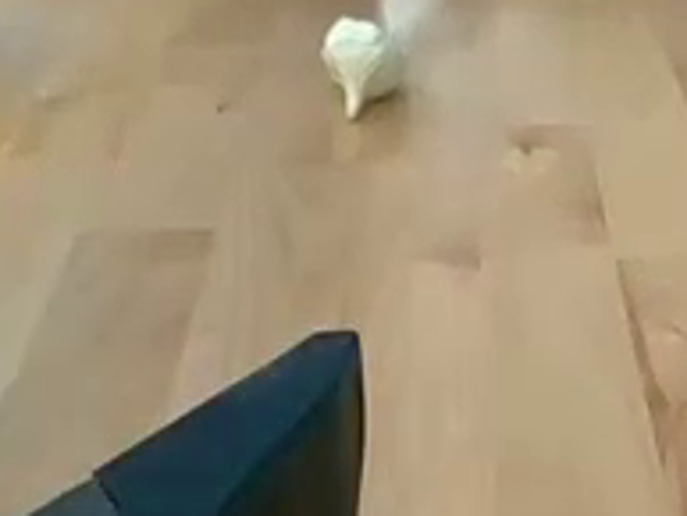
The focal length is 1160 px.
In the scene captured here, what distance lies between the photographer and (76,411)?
34.6cm

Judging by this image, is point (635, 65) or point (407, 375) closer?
point (407, 375)

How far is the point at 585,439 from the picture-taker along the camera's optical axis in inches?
12.71

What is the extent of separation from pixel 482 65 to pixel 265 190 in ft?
0.458

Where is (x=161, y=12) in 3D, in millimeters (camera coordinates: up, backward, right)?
(122, -584, -87)

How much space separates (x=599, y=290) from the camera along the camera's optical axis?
1.247 ft

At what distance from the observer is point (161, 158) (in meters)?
0.464

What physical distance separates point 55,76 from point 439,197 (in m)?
0.197

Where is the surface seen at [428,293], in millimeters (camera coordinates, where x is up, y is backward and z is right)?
(-12, -383, 29)

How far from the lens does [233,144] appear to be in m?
0.471

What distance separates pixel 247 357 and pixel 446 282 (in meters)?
0.072

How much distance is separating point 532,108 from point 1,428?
0.839 feet

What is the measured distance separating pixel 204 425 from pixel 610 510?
236mm

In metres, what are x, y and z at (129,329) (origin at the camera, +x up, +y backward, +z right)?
(-0.022, -0.374, -0.065)

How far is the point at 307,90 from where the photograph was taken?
1.668ft

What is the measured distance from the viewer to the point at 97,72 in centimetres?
52.7

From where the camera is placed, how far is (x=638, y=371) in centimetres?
34.5

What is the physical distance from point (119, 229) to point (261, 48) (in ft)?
0.508

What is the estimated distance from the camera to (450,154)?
45.9 cm
